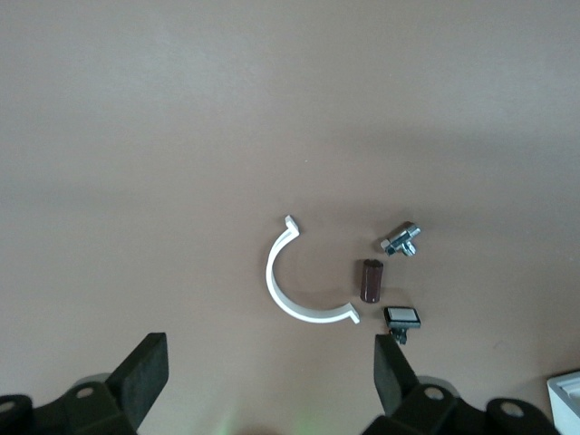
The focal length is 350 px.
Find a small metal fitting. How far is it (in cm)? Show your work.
Pixel: (397, 240)
Endpoints: (390, 256), (418, 227)
Size in pixels = sqrt((418 - 390)**2 + (256 - 227)**2) = 40 px
True size ~ 5.7 cm
Distance = focal length * true size / size in pixels = 350 * 5.7 / 40 = 49.9 cm
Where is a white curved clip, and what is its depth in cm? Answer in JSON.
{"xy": [314, 316], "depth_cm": 55.1}
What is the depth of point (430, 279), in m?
0.545
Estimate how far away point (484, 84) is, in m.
0.452
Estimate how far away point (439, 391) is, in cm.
10.3
